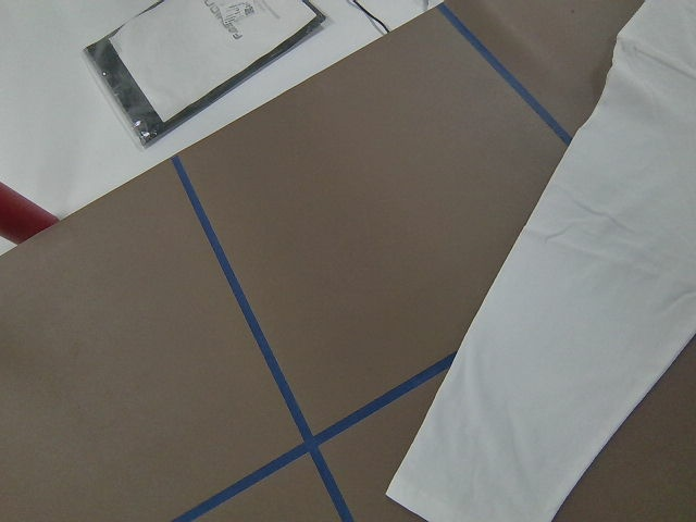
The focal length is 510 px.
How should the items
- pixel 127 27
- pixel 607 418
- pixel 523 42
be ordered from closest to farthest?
1. pixel 607 418
2. pixel 523 42
3. pixel 127 27

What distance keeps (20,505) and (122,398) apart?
144 millimetres

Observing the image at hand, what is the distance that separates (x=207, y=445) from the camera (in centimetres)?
50.9

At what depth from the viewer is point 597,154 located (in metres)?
0.55

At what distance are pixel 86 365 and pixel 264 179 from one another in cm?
29.2

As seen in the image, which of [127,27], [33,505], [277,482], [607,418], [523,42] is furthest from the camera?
[127,27]

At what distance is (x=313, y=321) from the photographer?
0.54 metres

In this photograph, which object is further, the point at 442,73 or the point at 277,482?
the point at 442,73

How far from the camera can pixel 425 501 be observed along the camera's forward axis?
45.7 centimetres

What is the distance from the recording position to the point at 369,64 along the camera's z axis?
649 mm

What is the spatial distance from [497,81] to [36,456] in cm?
66.7

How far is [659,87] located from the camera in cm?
56.3

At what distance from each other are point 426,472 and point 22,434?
0.43 m

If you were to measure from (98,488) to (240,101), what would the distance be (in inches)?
22.50

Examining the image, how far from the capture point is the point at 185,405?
0.53 meters

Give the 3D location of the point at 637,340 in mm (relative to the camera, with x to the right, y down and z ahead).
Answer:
(271, 72, 473)

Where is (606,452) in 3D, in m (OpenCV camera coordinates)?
(0.227, 0.167, 0.445)

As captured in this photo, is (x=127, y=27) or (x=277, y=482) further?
(x=127, y=27)

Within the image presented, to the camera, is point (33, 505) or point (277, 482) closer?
point (277, 482)

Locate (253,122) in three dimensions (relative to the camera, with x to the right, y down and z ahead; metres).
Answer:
(-0.121, -0.181, 0.648)

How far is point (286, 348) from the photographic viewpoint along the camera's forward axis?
532mm

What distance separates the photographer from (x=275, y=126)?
0.64 meters
